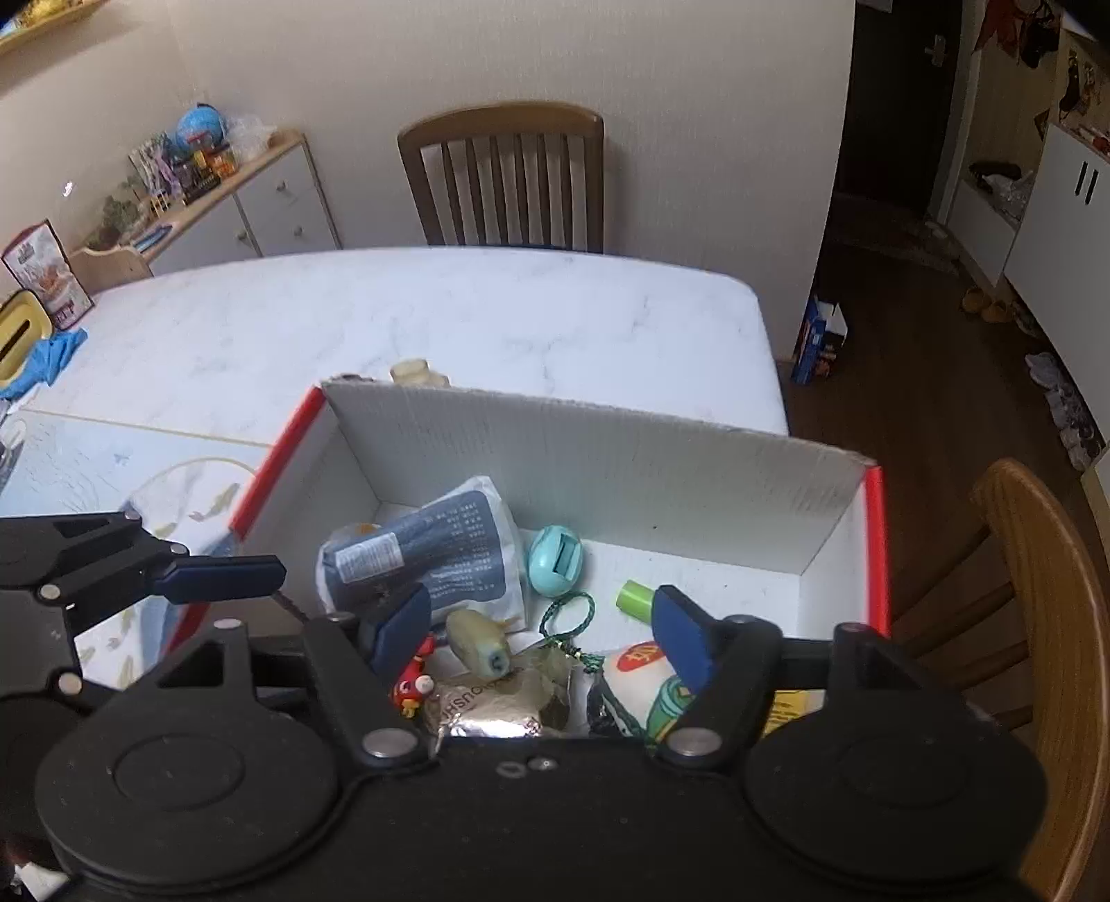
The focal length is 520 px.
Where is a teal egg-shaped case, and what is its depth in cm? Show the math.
Location: (556, 561)
Edges: (550, 598), (558, 525)
Span in the image = √((558 − 550)² + (598 − 525)²) = 73 px
Real span ≈ 4.1 cm
Distance from the camera = focal length × real span ÷ span in the image = 520 × 4.1 ÷ 73 = 29.2 cm
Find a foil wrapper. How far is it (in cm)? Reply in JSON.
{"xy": [486, 705], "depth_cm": 20.9}
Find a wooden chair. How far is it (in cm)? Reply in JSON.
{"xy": [506, 180], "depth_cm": 106.3}
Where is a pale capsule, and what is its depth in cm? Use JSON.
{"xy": [479, 642], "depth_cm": 22.6}
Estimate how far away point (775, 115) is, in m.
0.825
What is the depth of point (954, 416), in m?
1.279
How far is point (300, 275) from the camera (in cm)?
56.1
